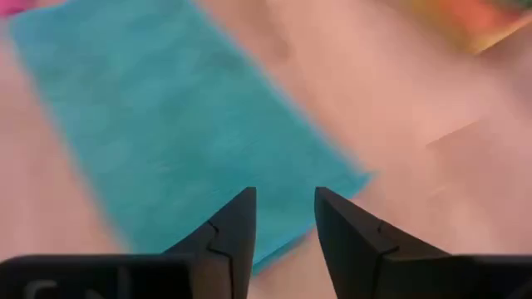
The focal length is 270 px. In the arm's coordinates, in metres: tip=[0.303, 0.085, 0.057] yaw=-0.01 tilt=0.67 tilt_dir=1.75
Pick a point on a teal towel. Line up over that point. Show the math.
Teal towel: at (184, 132)
Where the gripper would land: (296, 211)
Gap right in the picture ≈ -0.082 m
Gap up in the picture ≈ 0.058 m
Picture right, in the arm's axes = (cos(yaw), sin(yaw)) = (cos(-0.01), sin(-0.01)) = (1.000, -0.010)
Picture up, in the arm's axes = (-sin(yaw), cos(yaw)) = (0.010, 1.000)
Move = gap right · picture right + gap up · picture up = -0.082 · (1.000, -0.010) + 0.058 · (0.010, 1.000) = (-0.081, 0.059) m
Goal = tip + move = (0.303, 0.085) + (-0.081, 0.059) = (0.222, 0.144) m
Distance to move = √((-0.081)² + 0.059²) = 0.100 m
Lined up before the move (within 0.02 m)? 0.100 ≥ 0.02, so no
